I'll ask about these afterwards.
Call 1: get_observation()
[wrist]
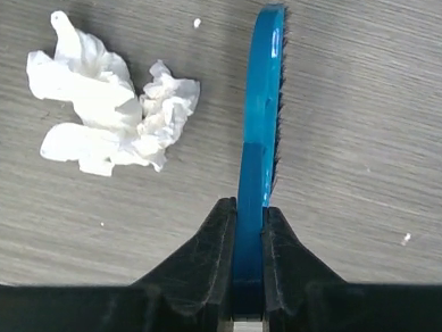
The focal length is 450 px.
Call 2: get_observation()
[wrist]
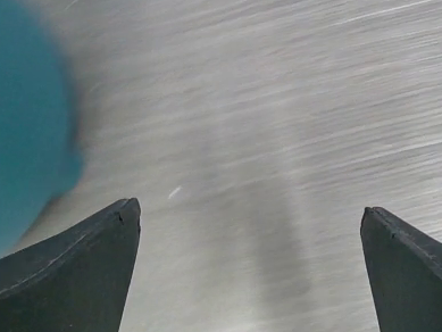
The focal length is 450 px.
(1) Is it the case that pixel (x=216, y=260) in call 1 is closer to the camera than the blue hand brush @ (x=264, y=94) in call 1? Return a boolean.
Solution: true
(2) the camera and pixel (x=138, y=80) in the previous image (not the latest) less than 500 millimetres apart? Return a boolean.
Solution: true
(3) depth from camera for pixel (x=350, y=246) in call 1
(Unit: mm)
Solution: approx. 281 millimetres
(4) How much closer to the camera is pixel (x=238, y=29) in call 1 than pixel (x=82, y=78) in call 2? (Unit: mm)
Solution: 54 millimetres
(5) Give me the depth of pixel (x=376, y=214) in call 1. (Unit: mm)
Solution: approx. 275 millimetres
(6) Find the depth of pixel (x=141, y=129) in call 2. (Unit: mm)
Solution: approx. 293 millimetres
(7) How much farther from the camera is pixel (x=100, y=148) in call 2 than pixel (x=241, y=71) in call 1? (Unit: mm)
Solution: 40 millimetres
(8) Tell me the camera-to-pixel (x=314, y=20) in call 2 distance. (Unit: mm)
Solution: approx. 282 millimetres
